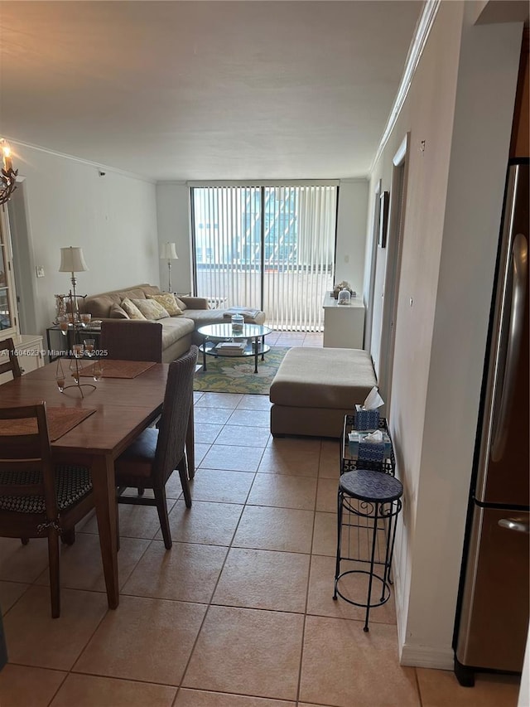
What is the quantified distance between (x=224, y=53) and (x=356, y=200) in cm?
565

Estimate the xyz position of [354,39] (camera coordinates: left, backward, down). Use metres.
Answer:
(-0.42, -2.29, -1.49)

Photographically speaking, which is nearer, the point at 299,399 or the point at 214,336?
the point at 299,399

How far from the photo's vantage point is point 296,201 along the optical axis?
8.04 metres

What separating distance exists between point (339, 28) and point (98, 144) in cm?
350

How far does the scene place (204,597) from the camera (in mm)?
2180

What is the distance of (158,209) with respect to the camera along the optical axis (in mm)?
8438

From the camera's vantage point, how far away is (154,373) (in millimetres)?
2992

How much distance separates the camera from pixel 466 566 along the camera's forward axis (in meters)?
1.76

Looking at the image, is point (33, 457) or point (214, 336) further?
point (214, 336)

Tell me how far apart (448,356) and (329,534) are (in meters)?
1.43

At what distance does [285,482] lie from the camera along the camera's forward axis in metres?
3.19

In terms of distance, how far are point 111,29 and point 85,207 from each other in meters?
4.12

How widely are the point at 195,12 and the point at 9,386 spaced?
2.09m

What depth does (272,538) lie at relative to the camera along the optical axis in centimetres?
260

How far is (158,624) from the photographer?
2.02 meters

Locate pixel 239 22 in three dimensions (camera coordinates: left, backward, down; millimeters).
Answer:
(110, -2102, -1435)

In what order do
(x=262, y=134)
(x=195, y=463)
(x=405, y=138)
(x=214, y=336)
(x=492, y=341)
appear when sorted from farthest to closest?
(x=214, y=336)
(x=262, y=134)
(x=195, y=463)
(x=405, y=138)
(x=492, y=341)

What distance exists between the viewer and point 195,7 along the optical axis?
1.95m

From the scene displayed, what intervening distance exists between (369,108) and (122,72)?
176 cm

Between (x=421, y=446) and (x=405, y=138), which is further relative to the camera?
(x=405, y=138)

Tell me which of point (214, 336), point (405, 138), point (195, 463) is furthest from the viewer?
point (214, 336)

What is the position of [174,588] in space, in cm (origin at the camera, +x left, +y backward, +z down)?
(42, -223, 108)
